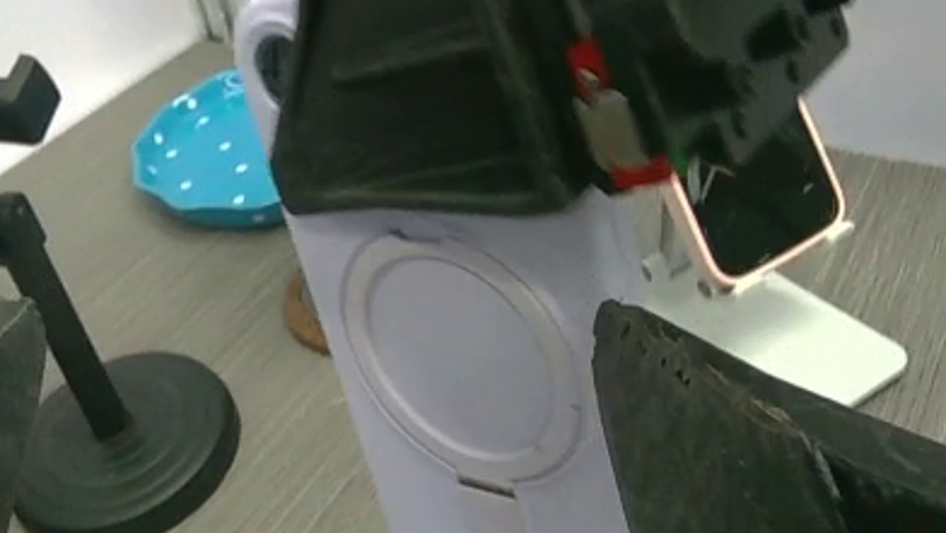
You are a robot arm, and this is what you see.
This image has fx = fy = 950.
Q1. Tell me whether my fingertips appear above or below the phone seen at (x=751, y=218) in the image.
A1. below

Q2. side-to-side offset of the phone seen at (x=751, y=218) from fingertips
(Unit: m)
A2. 0.17 m right

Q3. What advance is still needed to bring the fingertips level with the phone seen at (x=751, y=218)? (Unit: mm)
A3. ~158 mm

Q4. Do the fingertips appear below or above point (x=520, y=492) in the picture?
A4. above

